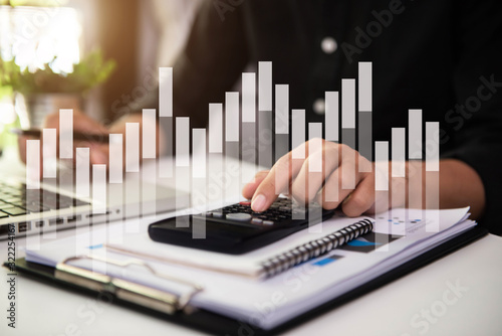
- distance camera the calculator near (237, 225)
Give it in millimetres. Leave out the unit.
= 593
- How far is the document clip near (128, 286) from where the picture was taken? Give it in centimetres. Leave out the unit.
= 52.7
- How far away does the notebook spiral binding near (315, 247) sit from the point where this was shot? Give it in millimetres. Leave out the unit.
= 562
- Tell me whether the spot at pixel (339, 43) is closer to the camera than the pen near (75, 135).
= no
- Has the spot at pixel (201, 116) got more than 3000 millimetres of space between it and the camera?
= no
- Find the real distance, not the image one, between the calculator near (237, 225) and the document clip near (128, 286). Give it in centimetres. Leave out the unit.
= 11.0
